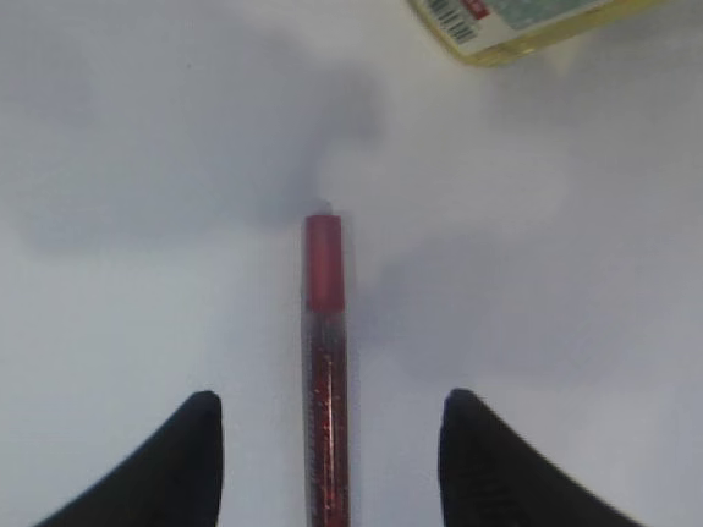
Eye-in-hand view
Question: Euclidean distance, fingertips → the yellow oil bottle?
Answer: 133 mm

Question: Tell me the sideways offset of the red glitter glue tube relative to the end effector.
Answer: left: 2 mm

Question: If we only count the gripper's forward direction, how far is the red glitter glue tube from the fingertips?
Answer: 74 mm

